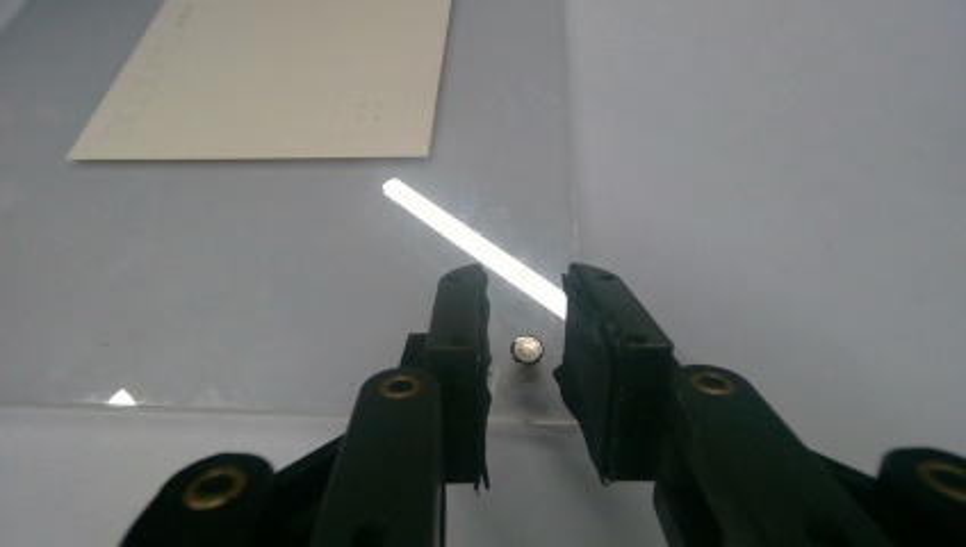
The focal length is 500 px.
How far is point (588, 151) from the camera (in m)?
0.163
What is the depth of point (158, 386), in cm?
13.2
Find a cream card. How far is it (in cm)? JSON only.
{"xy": [283, 78], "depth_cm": 18.9}
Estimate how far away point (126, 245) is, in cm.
15.6
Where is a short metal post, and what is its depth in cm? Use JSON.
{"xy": [525, 347], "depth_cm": 12.3}
